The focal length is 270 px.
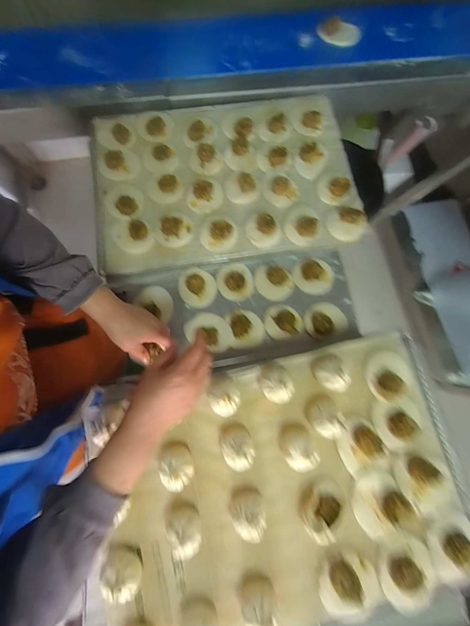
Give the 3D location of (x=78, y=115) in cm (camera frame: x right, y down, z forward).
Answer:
(-38.8, -49.4, 57.0)

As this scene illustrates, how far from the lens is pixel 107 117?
57.5cm

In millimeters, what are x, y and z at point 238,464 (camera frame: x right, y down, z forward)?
(0, 229, 480)

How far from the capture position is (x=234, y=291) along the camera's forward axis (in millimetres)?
607

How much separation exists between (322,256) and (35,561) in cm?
65.8

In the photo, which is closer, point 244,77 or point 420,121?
point 244,77

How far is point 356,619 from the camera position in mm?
524

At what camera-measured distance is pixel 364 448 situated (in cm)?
51.1

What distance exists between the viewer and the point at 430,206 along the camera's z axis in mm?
1403

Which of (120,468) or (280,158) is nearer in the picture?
(120,468)

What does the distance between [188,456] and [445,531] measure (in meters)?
0.437

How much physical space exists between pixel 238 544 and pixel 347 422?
268 mm

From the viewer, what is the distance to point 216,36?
22.94 inches

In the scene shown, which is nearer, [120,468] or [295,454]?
[120,468]

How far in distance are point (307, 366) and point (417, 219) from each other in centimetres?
125.4

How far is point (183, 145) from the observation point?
0.584 meters

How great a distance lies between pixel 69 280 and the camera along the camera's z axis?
1.150ft

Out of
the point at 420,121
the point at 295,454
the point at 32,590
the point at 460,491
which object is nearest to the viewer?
the point at 32,590

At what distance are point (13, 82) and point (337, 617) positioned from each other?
1.248 m

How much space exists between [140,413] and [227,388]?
17.6 centimetres

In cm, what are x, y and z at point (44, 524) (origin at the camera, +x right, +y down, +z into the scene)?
(-19.3, 20.5, 29.2)

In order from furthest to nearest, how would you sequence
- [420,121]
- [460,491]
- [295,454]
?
[420,121] > [460,491] > [295,454]

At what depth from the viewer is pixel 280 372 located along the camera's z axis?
1.642 feet
